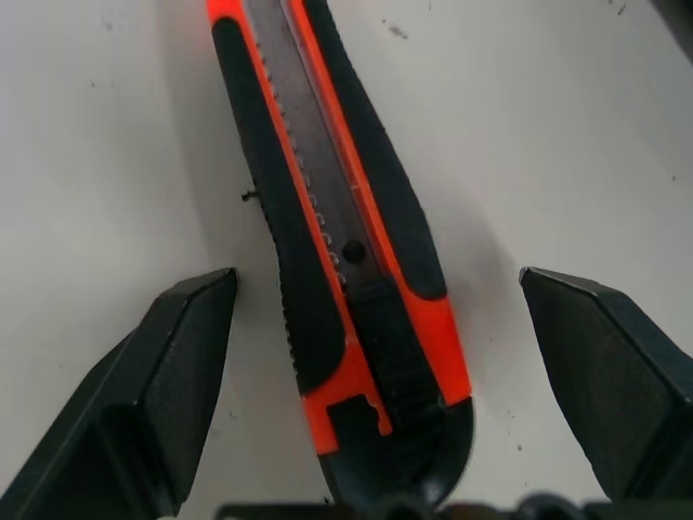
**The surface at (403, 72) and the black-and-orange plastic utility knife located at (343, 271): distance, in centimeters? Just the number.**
6.2

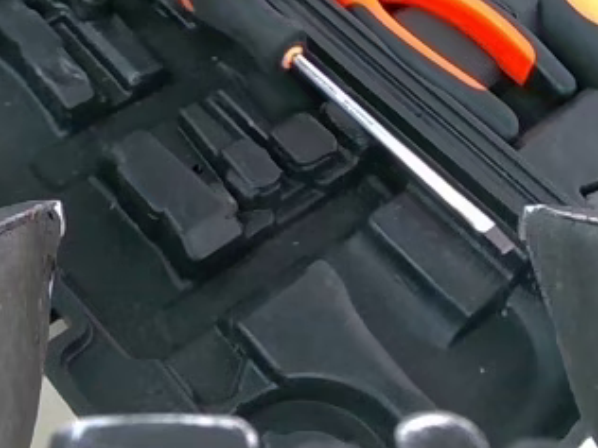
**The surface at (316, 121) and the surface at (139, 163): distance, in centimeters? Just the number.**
6.2

